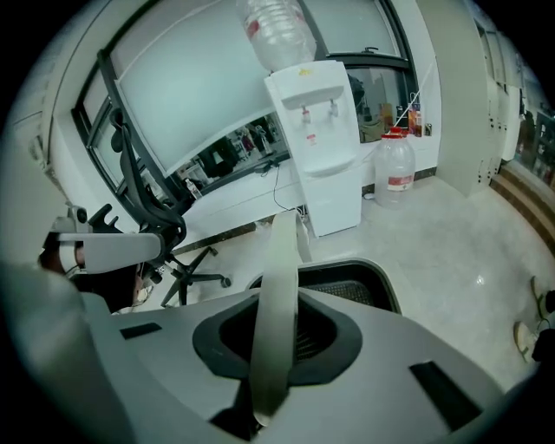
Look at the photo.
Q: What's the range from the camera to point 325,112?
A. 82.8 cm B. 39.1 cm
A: B. 39.1 cm
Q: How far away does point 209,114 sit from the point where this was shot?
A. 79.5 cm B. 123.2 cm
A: A. 79.5 cm
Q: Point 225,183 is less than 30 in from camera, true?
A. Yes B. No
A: B. No
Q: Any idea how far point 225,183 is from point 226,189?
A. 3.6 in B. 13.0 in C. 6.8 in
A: C. 6.8 in
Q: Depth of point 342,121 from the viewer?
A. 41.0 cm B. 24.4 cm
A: A. 41.0 cm
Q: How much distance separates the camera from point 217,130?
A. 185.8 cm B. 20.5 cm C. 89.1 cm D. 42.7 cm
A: C. 89.1 cm
